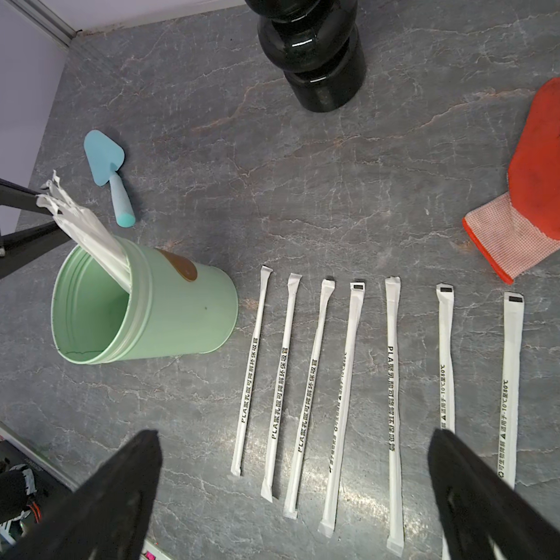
Relative to the camera, where is the pale mint-green cup? Axes are x right, y down, z forward; units are mm. Answer: (-109, 39, 296)
how far is the teal trowel from the camera along each axis (x right, y down, z forward)? give three numbers in mm. Answer: (-316, -188, 530)
